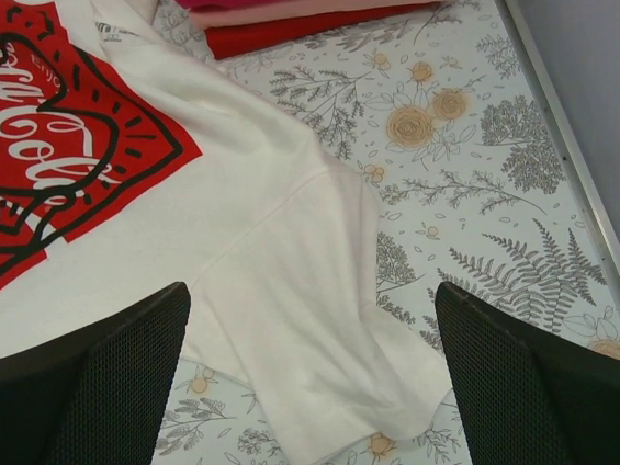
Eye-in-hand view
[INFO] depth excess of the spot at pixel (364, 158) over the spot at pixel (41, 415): 29.1 cm
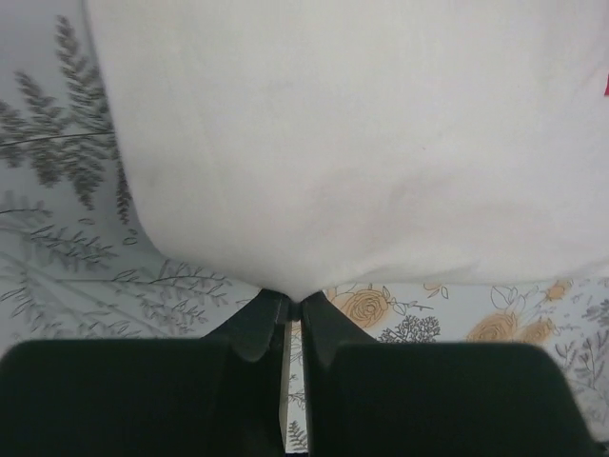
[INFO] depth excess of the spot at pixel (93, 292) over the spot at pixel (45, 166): 2.6 cm
